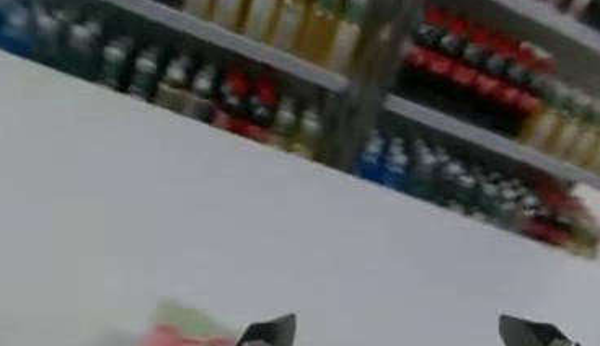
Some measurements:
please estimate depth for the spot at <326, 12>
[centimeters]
Maybe 134.4 centimeters.
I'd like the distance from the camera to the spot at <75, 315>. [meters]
It's roughly 0.316 meters from the lens.
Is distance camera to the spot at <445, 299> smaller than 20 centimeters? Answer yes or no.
no
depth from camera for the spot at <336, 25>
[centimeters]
134.9 centimeters or so.
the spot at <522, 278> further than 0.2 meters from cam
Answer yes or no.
yes
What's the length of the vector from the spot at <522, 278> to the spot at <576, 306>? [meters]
Best guess: 0.068 meters.
